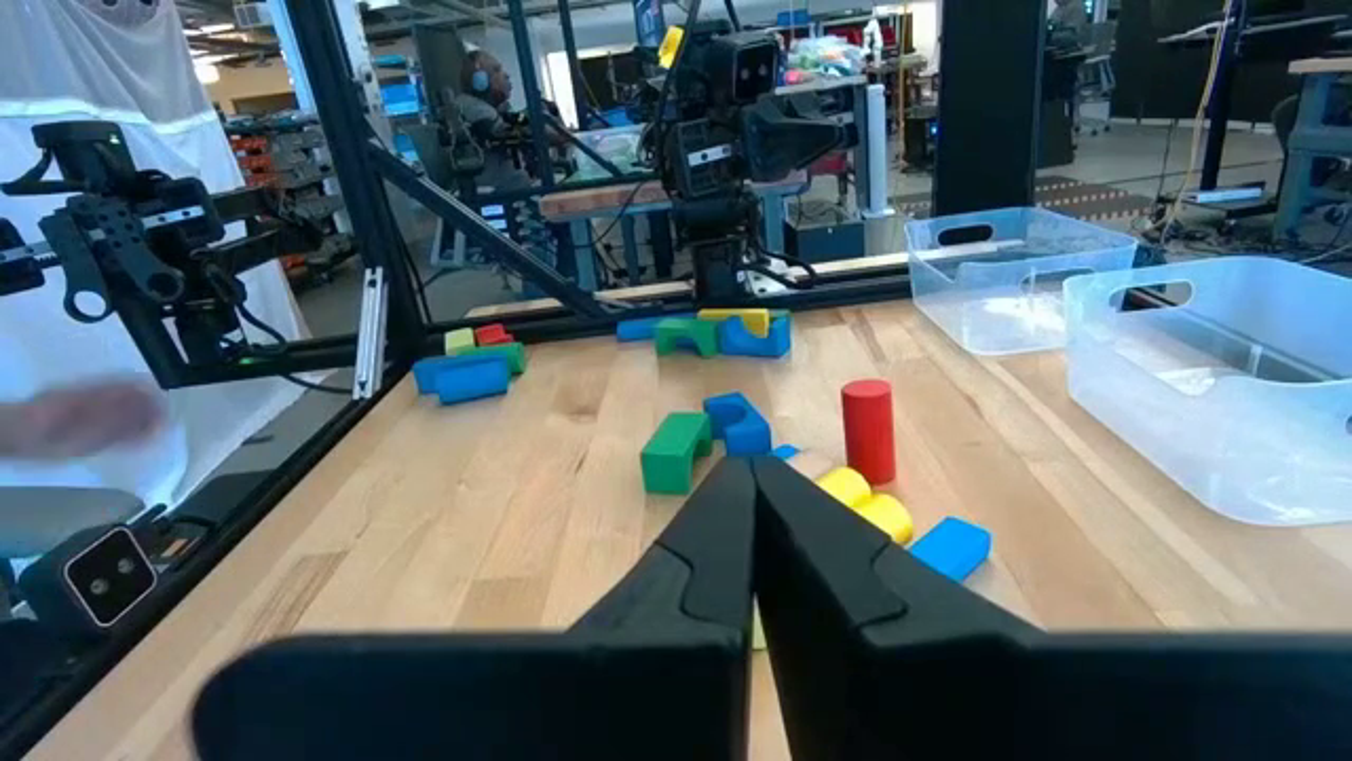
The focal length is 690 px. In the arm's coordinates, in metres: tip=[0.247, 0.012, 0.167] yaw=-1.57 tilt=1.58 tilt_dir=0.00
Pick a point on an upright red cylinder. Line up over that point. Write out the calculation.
Upright red cylinder: pixel (867, 430)
Where the gripper would land: below the image
Offset right in the image ≈ 0.086 m
Offset up in the image ≈ 0.274 m
Image right, in the arm's axes = (cos(yaw), sin(yaw)) = (cos(-1.57), sin(-1.57)) = (0.001, -1.000)
Image up, in the arm's axes = (-sin(yaw), cos(yaw)) = (1.000, 0.001)
Move = offset right · image right + offset up · image up = 0.086 · (0.001, -1.000) + 0.274 · (1.000, 0.001) = (0.274, -0.086) m
New position = tip + move = (0.247, 0.012) + (0.274, -0.086) = (0.521, -0.074) m
Length of the move = √(0.274² + (-0.086)²) = 0.287 m
Lined up before moving (within 0.02 m)? 0.287 ≥ 0.02, so no
